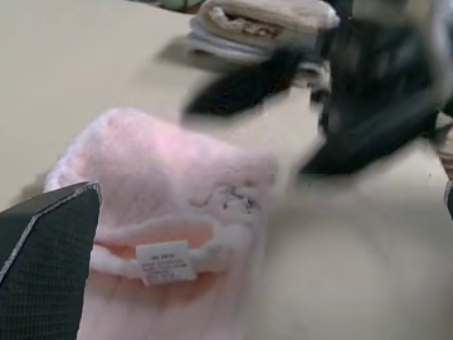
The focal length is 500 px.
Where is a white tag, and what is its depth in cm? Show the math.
Location: (161, 261)
Edge pixels: (139, 266), (190, 259)
Span in the image = sqrt((190 - 139)**2 + (266 - 259)**2) = 51 px
Physical span ~ 2.5 cm
Depth = focal length * physical span / span in the image = 500 * 2.5 / 51 = 24.5 cm
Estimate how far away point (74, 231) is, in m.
0.090
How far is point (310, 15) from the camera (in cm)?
59.3
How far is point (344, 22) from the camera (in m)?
0.244
